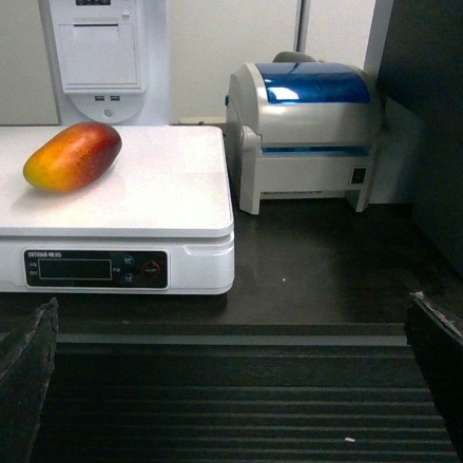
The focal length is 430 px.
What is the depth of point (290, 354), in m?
0.423
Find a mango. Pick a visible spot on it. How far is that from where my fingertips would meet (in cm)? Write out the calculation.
Where the fingertips would meet: pixel (223, 315), depth ~ 10.1 cm
Mango: pixel (79, 154), depth ~ 42.0 cm
Ahead = object depth - fingertip depth = 42.0 - 10.1 = 31.9 cm
Right of the fingertips ~ -11.4 cm
Down from the fingertips ~ -8.7 cm
Straight-line distance = sqrt(ahead**2 + right**2 + down**2) = sqrt(31.9**2 + (-11.4)**2 + (-8.7)**2) = 35.0 cm
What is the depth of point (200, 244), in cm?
39.0
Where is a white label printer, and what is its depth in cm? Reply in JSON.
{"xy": [304, 120], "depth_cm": 51.3}
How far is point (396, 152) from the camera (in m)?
0.544
